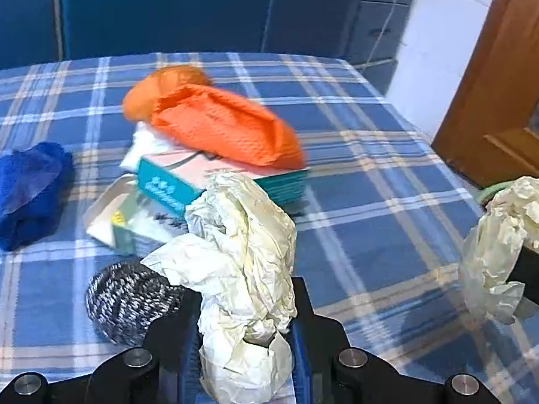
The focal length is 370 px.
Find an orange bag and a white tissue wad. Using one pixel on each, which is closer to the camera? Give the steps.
Orange bag: at (205, 118), depth ~ 19.3 cm
White tissue wad: at (235, 256), depth ~ 9.7 cm
Comparison: 9.7 < 19.3
Closer to the camera: white tissue wad
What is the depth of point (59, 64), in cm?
36.7
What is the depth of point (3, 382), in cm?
13.5
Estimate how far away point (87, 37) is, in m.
0.54
